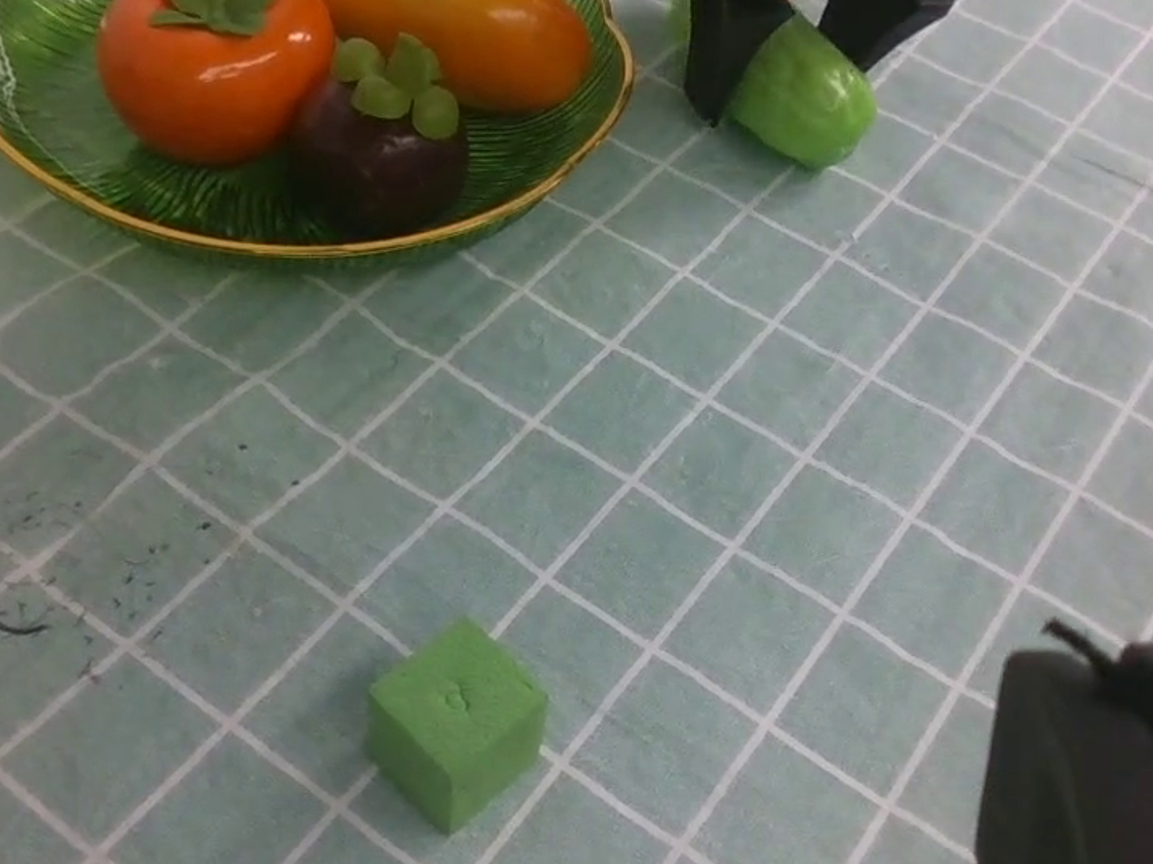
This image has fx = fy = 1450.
Would you mind estimating how wide the green block at (x=455, y=722) is? In cm, please. Reply in plain English. Answer: Side to side, the width of the green block at (x=455, y=722) is about 4.9 cm.
